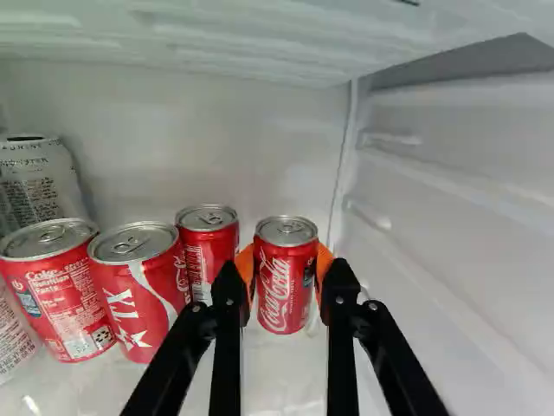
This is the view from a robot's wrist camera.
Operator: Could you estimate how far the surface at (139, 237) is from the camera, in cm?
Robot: Close to 15.1 centimeters.
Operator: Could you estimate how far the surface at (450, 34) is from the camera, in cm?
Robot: Close to 7.8 centimeters.
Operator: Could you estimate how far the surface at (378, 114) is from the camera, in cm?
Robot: Close to 22.9 centimeters.
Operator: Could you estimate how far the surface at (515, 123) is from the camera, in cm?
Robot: Close to 11.4 centimeters.
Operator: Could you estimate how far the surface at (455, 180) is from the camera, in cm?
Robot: Close to 15.0 centimeters.
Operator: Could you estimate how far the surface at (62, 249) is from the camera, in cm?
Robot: Close to 12.9 centimeters.
